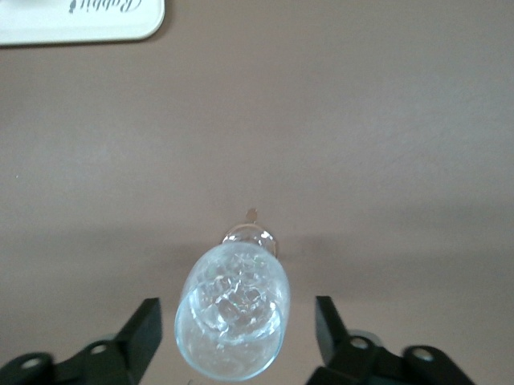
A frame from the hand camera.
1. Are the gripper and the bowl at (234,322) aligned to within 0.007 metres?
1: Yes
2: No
2
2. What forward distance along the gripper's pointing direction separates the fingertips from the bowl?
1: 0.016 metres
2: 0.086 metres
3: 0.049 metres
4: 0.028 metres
1
